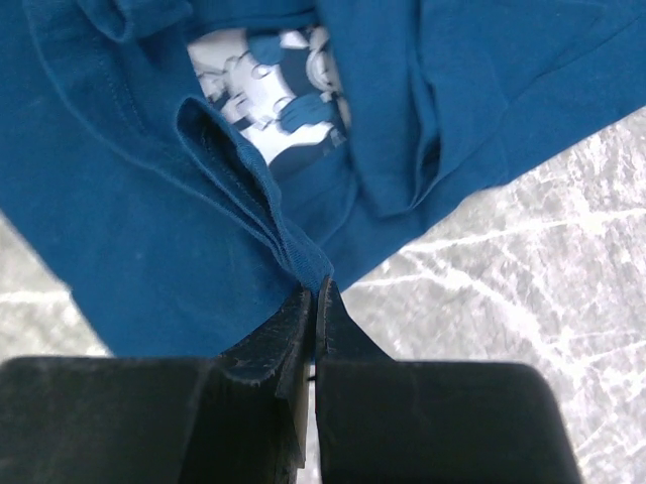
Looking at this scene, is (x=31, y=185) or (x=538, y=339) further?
(x=538, y=339)

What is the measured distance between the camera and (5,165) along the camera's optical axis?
0.615 ft

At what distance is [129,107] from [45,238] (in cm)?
8.3

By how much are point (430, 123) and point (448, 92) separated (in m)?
0.027

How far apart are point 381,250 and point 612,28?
208mm

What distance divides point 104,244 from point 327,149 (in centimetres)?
12.9

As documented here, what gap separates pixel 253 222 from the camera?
0.159 m

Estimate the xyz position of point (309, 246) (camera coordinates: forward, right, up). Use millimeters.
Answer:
(145, -8, -2)

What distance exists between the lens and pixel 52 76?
6.20 inches

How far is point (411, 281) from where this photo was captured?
0.868ft

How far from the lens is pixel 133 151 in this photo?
0.173 meters

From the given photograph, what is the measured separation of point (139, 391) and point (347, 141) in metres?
0.206

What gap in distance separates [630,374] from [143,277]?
380 millimetres

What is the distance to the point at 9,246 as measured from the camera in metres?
0.207

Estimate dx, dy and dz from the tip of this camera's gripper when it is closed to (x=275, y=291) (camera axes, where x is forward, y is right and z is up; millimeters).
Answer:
(47, -22, -7)

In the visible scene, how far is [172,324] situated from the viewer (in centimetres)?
21.2

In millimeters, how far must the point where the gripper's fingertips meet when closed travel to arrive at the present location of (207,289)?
82

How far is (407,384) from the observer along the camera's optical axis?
3.2 centimetres

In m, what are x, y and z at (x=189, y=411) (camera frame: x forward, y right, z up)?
(0.031, -0.011, -0.014)

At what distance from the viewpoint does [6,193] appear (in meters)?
0.191

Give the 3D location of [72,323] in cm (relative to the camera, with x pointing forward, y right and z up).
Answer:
(22.1, -14.6, -4.7)

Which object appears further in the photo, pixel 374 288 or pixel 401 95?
pixel 374 288

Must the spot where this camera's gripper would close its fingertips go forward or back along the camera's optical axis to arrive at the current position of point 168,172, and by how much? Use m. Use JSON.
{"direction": "forward", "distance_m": 0.022}

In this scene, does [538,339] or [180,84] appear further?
[538,339]

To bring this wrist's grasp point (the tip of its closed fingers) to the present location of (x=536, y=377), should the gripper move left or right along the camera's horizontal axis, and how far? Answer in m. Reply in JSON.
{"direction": "right", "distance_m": 0.023}

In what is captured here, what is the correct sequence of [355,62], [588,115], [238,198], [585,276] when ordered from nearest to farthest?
[238,198], [355,62], [588,115], [585,276]

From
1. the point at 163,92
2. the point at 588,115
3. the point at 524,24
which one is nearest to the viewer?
the point at 163,92
